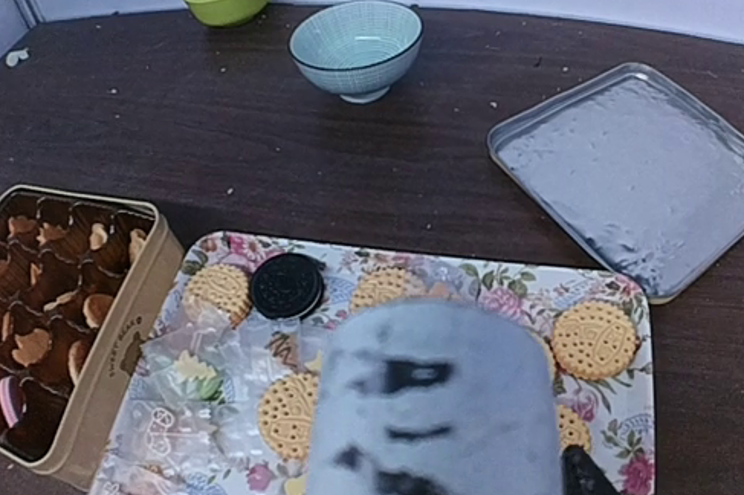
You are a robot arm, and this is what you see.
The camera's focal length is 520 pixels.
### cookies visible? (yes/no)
Yes.

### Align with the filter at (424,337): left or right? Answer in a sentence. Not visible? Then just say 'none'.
none

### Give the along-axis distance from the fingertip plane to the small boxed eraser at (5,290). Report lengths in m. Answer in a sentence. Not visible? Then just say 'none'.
none

